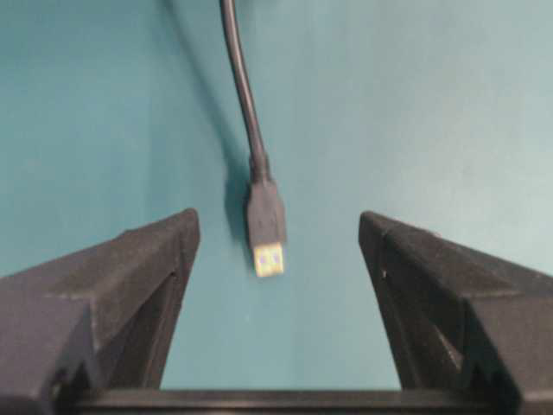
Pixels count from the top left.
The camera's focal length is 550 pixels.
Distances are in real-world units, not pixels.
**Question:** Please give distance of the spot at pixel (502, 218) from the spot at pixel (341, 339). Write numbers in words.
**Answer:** four inches

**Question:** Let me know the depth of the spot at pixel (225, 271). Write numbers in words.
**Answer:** nine inches

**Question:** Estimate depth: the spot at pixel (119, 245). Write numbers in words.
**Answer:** five inches

